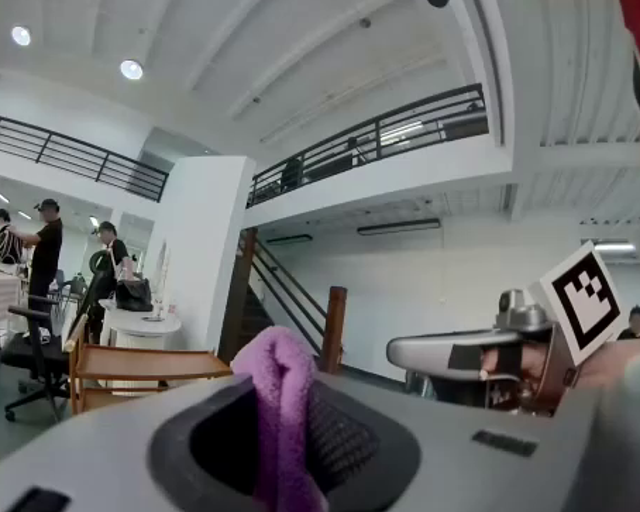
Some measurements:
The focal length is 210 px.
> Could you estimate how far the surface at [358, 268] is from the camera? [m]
Roughly 3.53 m
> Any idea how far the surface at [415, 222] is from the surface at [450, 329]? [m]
Roughly 1.43 m
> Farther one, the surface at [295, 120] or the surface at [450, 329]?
The surface at [295, 120]
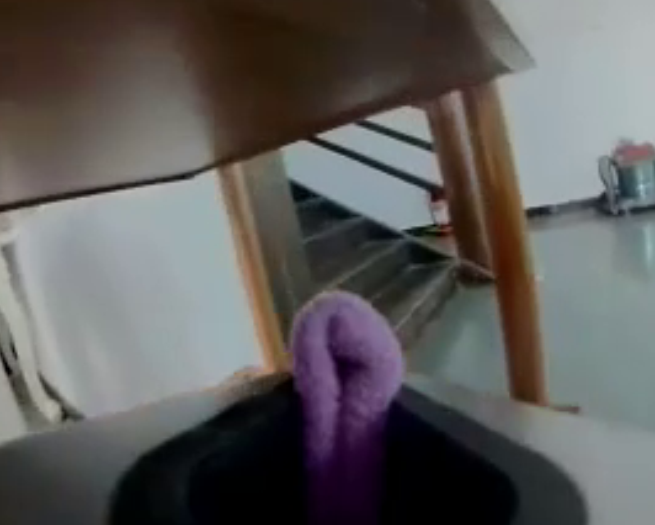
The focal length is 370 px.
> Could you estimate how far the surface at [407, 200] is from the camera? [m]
Roughly 2.91 m
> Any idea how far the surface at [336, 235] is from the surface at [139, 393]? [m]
Roughly 1.05 m
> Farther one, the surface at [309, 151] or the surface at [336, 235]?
The surface at [309, 151]
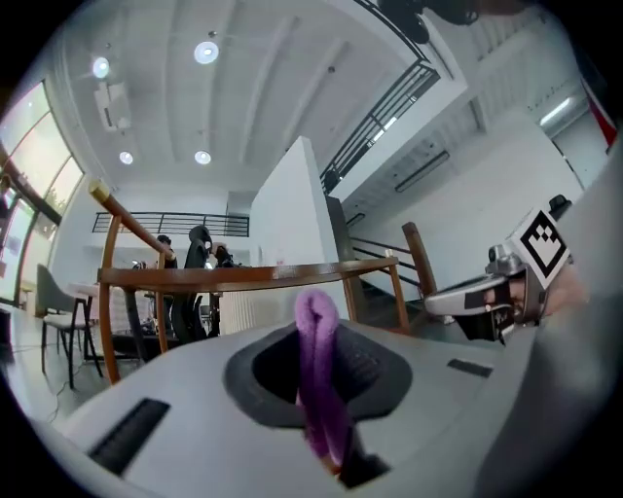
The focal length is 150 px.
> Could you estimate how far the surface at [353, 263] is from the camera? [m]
Roughly 0.28 m
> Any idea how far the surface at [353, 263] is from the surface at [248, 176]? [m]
Roughly 6.15 m
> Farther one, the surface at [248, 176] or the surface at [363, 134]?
The surface at [248, 176]
